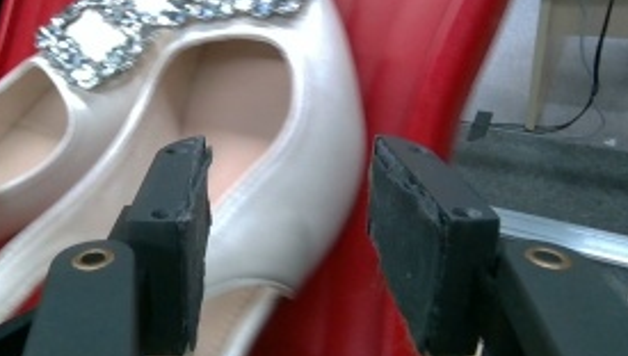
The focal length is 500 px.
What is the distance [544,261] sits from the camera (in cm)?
7.5

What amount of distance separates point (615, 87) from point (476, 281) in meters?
1.891

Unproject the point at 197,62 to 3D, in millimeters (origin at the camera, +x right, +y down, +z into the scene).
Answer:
(-47, -46, 192)

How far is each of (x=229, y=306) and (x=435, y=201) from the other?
0.261 feet

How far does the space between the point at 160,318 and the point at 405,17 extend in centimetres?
14.6

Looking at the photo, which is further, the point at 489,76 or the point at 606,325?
the point at 489,76

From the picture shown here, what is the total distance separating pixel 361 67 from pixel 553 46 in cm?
151.8

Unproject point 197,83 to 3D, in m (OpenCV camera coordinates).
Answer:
(-0.047, -0.038, 0.193)

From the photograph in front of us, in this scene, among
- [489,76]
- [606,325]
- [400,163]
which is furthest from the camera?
[489,76]

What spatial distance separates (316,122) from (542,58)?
1.534 m

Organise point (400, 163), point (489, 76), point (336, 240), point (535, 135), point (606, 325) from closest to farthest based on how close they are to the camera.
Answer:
point (606, 325) → point (400, 163) → point (336, 240) → point (535, 135) → point (489, 76)

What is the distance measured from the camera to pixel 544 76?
1565 mm

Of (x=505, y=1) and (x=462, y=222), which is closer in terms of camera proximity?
(x=462, y=222)

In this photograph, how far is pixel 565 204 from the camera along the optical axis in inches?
55.44

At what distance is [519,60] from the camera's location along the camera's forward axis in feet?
6.150

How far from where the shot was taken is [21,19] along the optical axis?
276 mm

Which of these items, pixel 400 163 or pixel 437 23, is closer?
pixel 400 163

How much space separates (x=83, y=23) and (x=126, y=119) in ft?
0.153

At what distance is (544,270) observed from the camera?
0.072 meters

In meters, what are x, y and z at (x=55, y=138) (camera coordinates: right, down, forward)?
(-0.120, -0.018, 0.216)

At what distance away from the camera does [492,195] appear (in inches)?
57.71

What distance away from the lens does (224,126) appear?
0.189 metres

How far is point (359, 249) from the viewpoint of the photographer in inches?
6.46
